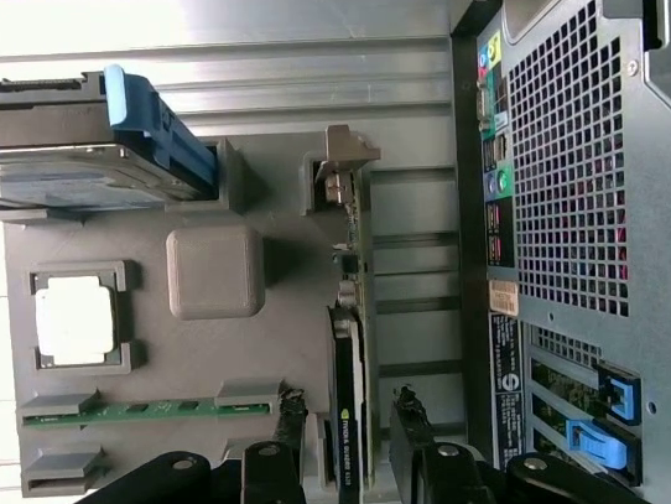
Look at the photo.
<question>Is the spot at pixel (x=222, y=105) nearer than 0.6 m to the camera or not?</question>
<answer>Yes</answer>
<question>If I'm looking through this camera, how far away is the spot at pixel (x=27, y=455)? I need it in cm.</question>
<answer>Approximately 28.2 cm</answer>
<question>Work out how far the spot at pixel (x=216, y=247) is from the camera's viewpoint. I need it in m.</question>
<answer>Approximately 0.150 m</answer>
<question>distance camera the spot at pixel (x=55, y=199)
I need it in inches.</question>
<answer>Approximately 8.8 in</answer>
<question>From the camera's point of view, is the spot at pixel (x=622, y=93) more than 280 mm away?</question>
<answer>No</answer>
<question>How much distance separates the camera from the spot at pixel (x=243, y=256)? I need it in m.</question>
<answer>Approximately 0.151 m</answer>
